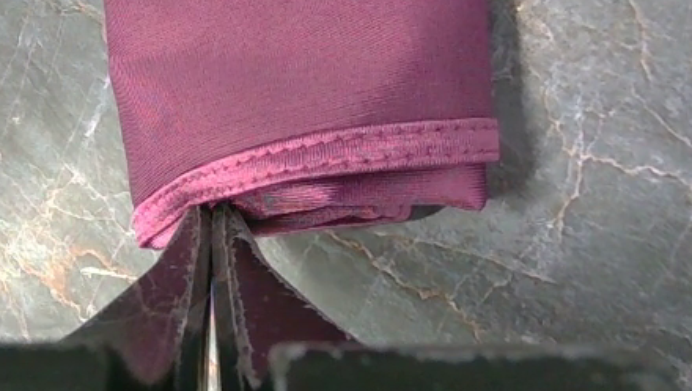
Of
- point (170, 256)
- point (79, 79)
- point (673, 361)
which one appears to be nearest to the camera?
point (170, 256)

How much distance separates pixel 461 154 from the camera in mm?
124

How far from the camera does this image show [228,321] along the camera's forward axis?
0.086 metres

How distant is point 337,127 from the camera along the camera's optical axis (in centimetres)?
12.5

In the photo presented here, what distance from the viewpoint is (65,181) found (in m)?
0.197

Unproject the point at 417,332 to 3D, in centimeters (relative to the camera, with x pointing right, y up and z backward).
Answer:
(1.4, -2.9, -15.0)

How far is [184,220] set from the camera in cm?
13.2

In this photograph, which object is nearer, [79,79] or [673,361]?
[673,361]

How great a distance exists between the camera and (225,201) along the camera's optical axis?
0.443 ft

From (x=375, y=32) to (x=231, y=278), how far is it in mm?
54

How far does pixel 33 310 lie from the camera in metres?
0.207

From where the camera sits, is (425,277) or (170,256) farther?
(425,277)

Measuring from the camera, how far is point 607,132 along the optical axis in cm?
13.2

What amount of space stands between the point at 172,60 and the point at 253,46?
0.068ft

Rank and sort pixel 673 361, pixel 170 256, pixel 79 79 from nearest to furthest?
pixel 170 256
pixel 673 361
pixel 79 79

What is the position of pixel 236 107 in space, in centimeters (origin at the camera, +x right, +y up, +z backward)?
(-2.2, 1.8, -13.4)

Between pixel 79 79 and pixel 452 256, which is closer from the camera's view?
pixel 452 256

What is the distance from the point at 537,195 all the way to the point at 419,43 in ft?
0.124

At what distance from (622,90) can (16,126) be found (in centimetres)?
17.2

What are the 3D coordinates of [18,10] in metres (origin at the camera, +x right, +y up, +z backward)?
(-0.106, 0.060, -0.202)

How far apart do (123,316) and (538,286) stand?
0.276 feet

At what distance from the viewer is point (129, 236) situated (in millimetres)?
186

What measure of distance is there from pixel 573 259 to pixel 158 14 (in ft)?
0.322
